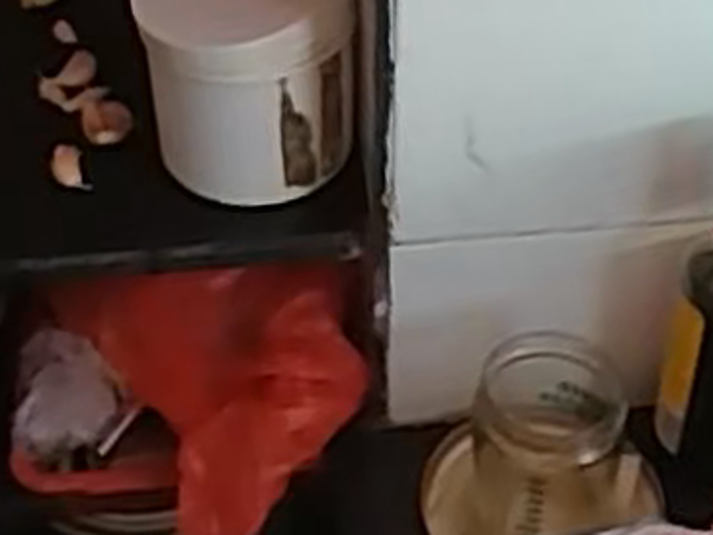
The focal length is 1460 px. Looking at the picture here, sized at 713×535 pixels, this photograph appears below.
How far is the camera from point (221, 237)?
0.842m

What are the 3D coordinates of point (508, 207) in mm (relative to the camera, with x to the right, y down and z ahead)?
(85, -34, 824)

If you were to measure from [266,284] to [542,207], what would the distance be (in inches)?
7.22

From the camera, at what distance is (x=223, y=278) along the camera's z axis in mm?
913

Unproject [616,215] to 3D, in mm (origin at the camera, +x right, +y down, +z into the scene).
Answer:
(145, -30, 830)

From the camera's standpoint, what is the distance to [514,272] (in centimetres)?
85.6

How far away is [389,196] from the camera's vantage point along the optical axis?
0.789 metres

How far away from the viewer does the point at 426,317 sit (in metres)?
0.875

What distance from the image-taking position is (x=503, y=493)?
90.3cm

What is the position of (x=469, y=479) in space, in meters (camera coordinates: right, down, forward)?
(0.069, 0.130, 0.922)

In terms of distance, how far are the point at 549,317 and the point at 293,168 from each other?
0.178 meters

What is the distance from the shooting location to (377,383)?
922 millimetres

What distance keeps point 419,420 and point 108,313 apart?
8.27 inches

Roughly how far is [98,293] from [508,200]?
28.4cm

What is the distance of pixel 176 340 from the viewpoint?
0.935 meters

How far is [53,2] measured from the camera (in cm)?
96.3
